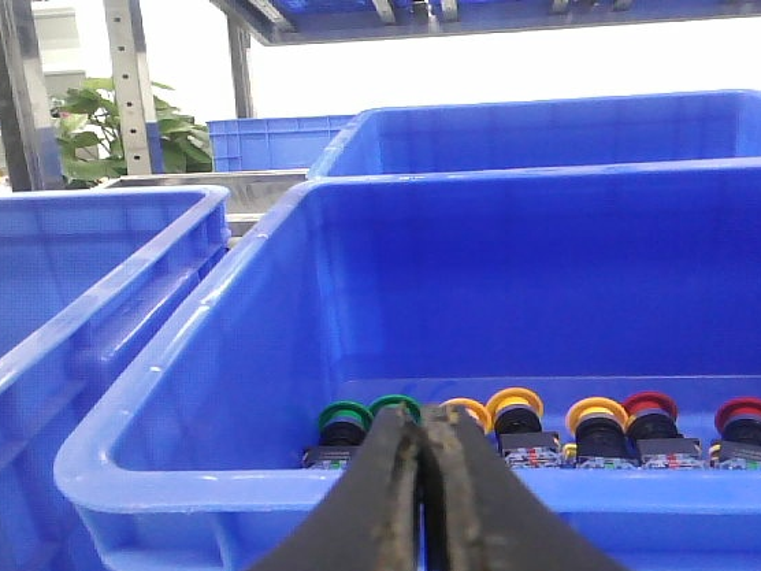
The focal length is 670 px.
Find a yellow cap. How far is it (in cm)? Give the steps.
Location: (591, 404)
Opposite edges: (566, 418), (624, 410)
Apparent span = sqrt((624 - 566)**2 + (418 - 410)**2) = 59 px
Real span ~ 3.6 cm
Depth = focal length * real span / apparent span = 670 * 3.6 / 59 = 40.9 cm
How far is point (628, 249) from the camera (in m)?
0.47
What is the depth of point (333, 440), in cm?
43.0
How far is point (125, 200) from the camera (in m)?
0.46
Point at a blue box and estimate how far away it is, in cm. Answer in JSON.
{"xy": [84, 270], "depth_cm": 46.8}
